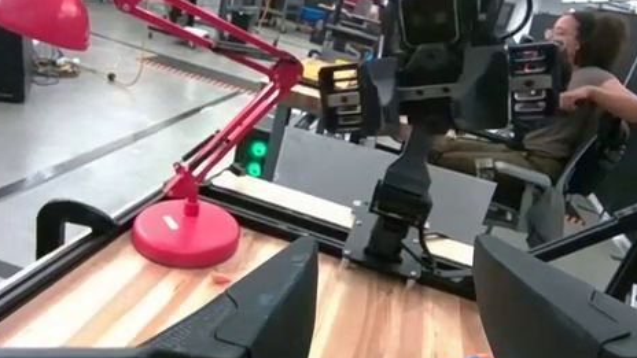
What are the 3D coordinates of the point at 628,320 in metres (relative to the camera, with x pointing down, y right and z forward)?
(0.021, 0.045, 0.061)

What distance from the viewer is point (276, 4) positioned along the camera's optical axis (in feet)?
16.748

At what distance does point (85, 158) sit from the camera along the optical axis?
9.114ft

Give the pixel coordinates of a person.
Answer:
(575, 82)

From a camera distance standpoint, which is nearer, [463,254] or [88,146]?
[463,254]

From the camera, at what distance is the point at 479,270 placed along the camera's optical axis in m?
0.097

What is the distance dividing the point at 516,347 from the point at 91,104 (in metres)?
3.981

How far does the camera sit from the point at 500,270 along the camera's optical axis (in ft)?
0.280

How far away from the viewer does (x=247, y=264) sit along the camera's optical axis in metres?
0.656

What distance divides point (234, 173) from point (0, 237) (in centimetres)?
160.0

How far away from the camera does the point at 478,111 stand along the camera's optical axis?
30.7 cm

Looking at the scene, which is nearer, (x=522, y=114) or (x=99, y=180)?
(x=522, y=114)

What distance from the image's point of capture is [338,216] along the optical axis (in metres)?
0.828

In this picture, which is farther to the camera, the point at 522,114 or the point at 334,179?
the point at 334,179

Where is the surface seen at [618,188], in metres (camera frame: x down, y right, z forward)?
(0.078, 2.468, 3.429)

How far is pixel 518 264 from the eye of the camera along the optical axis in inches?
3.33

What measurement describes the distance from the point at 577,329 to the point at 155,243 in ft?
2.015

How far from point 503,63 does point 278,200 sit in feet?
1.890
